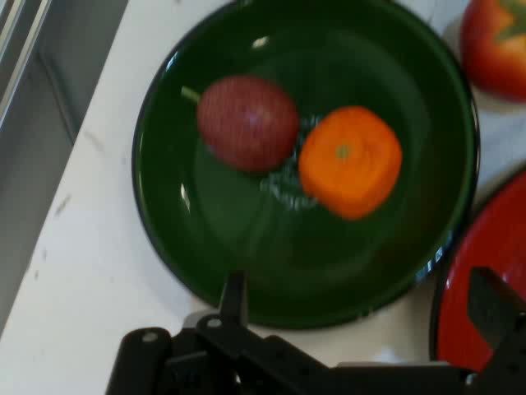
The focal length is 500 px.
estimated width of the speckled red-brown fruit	6.5 cm.
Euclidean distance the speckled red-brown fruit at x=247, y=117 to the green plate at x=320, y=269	10.9 cm.
